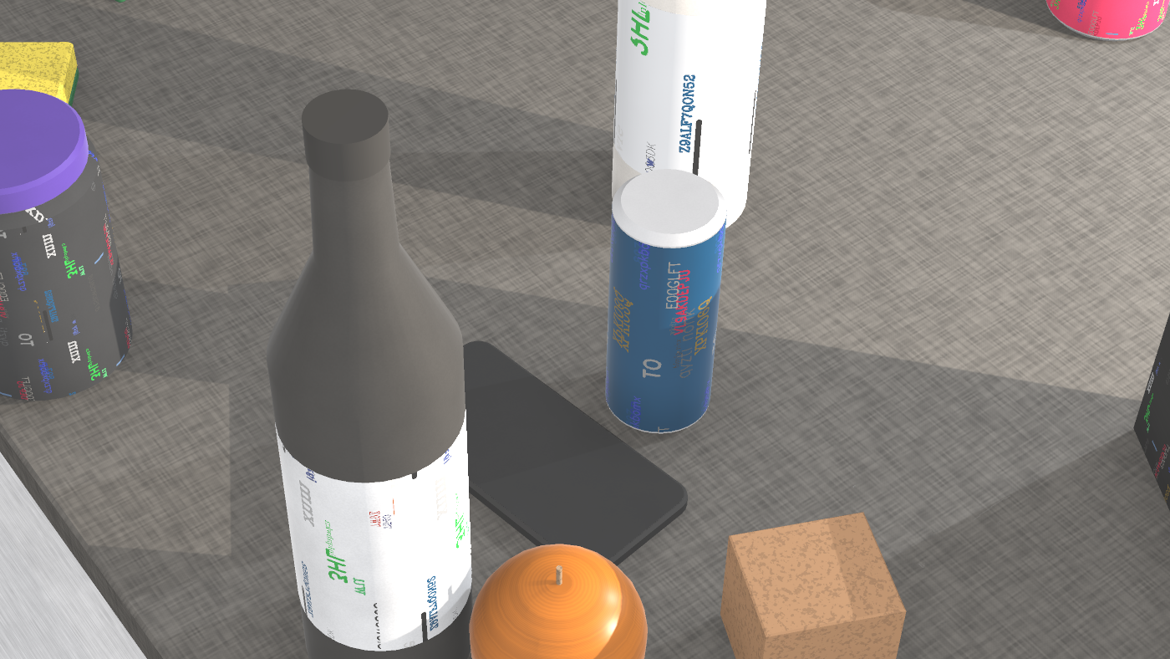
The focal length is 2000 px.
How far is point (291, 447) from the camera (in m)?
0.780
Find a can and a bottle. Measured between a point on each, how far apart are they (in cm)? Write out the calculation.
Can: at (663, 298), depth ≈ 92.6 cm
Bottle: at (370, 413), depth ≈ 74.9 cm
Gap in the image plane ≈ 12.5 cm
Depth gap = 92.6 - 74.9 = 17.7 cm
Straight-line distance = sqrt(gap in the image plane^2 + depth gap^2) = sqrt(12.5^2 + 17.7^2) = 21.7 cm
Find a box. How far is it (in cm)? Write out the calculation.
Pixel: (811, 593)
Edges: (723, 585), (894, 585)
Apparent span = 894 - 723 = 171 px
Real span ≈ 7.7 cm
Depth = focal length * real span / apparent span = 2000 * 7.7 / 171 = 90.1 cm
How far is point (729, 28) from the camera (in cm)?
100.3
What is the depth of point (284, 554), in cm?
93.9
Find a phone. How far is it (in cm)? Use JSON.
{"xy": [557, 464], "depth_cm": 97.1}
